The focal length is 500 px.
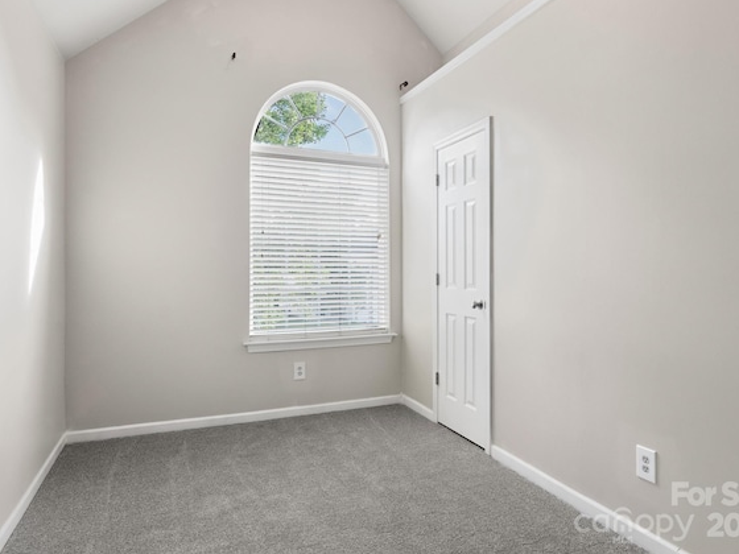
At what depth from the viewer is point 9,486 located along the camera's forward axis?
7.26 ft

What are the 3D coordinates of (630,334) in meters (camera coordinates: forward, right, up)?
(2.09, 1.11, -0.25)

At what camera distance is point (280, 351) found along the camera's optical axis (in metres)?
3.78

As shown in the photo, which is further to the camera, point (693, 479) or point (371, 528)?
point (371, 528)

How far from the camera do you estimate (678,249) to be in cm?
188

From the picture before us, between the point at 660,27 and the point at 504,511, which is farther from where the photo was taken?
the point at 504,511

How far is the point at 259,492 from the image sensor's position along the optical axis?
255 centimetres

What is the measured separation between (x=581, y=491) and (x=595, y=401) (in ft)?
1.47

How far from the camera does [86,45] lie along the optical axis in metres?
3.27

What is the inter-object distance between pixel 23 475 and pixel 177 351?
1.23 meters

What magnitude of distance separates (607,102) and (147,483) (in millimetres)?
2962

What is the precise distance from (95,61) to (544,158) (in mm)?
2922

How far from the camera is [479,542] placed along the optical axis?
205 cm

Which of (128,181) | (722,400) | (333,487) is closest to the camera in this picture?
(722,400)

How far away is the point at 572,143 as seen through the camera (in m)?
2.40

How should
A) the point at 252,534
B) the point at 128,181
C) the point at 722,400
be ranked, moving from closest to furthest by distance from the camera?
the point at 722,400, the point at 252,534, the point at 128,181

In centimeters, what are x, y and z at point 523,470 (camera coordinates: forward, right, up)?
(270, 84, -106)

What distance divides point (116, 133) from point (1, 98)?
129 centimetres

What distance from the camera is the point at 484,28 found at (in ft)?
11.9

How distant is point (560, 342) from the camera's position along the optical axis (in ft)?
8.13

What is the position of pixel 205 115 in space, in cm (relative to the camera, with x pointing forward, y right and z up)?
(356, -116, 114)

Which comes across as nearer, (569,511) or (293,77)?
(569,511)

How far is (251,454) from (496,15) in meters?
3.37
